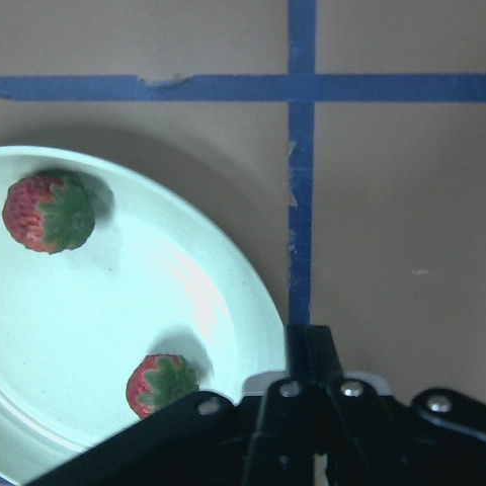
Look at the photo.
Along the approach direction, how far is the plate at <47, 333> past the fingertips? 68 mm
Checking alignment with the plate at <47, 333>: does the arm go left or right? Left
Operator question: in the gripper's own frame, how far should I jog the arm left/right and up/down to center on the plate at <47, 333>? Left 125 mm, down 22 mm
